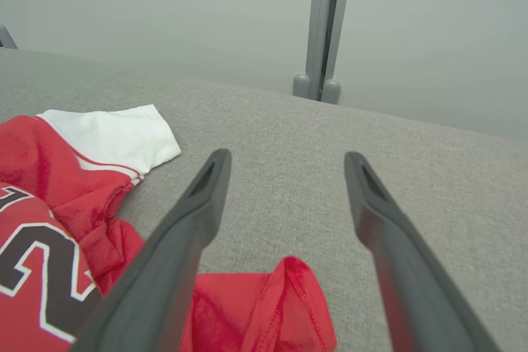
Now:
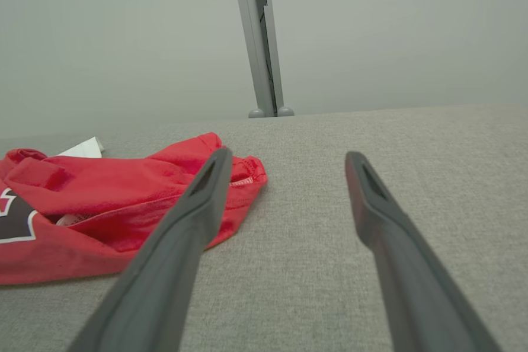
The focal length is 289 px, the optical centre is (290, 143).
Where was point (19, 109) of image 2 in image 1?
[69, 17]
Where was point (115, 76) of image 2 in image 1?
[168, 6]
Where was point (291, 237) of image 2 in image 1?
[327, 272]
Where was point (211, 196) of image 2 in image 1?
on the gripper
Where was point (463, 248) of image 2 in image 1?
[496, 335]
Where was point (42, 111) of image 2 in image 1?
[91, 25]
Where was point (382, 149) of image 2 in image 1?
[436, 186]
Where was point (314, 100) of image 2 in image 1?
[366, 81]
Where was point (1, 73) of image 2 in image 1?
out of view
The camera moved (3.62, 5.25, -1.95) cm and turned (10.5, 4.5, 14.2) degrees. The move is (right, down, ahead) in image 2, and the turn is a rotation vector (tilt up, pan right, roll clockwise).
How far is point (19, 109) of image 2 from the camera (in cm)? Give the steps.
Match in image 1: (69, 17)
Lens distortion: too large to triangulate
Depth ≈ 75.2 cm
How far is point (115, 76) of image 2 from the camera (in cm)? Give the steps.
Match in image 1: (168, 6)
Lens distortion: small
Corrected for the turn = (168, 6) rotated by (-10.5, -4.5, -14.2) degrees = (125, 97)
Disparity in y = 97 - 76 = 21 px
Pixels from centre = 97 - 143 = -46 px
Depth = (focal length × move down - pixels from centre × move ahead) / disparity = (289 × 5.25 - (-46) × (-1.95)) / 21 = (1517.25 - 89.7) / 21 = 1427.55 / 21 = 68.0 cm
